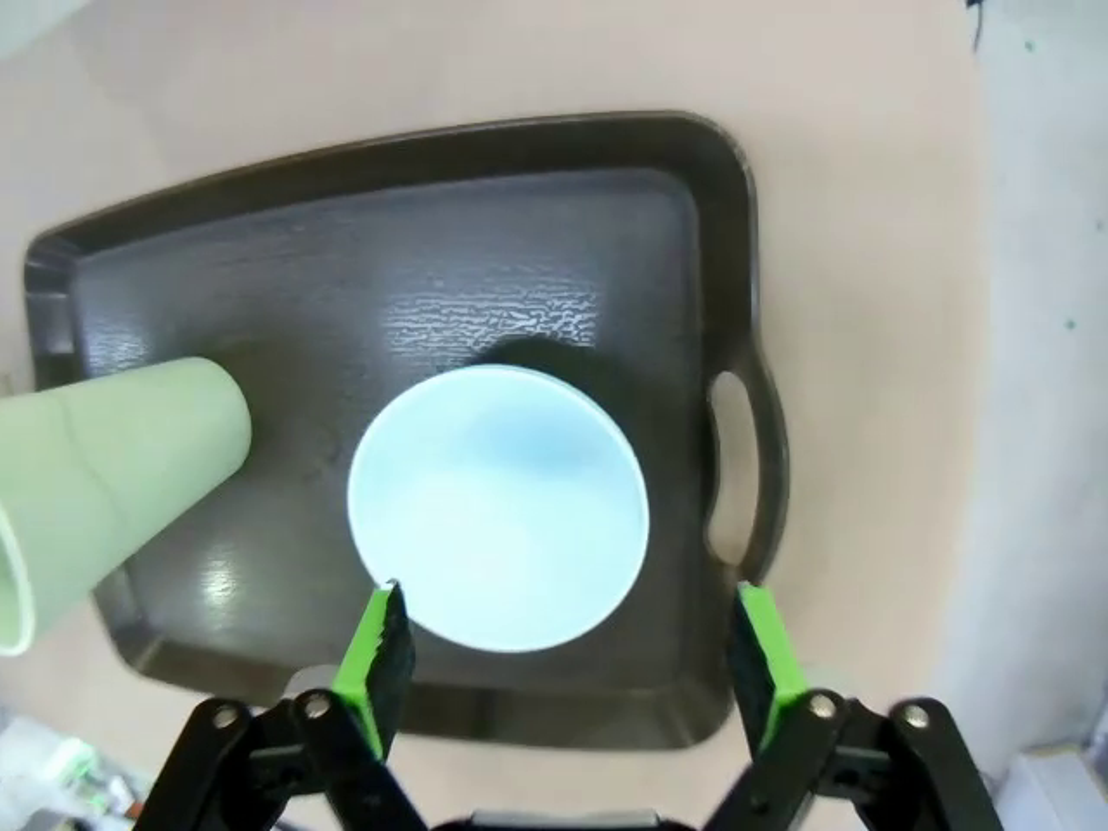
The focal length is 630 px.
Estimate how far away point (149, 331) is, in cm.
28.4
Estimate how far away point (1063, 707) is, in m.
1.264
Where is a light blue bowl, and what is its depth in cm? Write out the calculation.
Pixel: (499, 504)
Opposite edges: (392, 399), (608, 615)
Span in pixels = √((608 - 392)² + (615 - 399)²) = 305 px
Physical span ≈ 11.3 cm
Depth = focal length × physical span / span in pixels = 630 × 11.3 / 305 = 23.3 cm
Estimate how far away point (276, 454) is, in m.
0.293
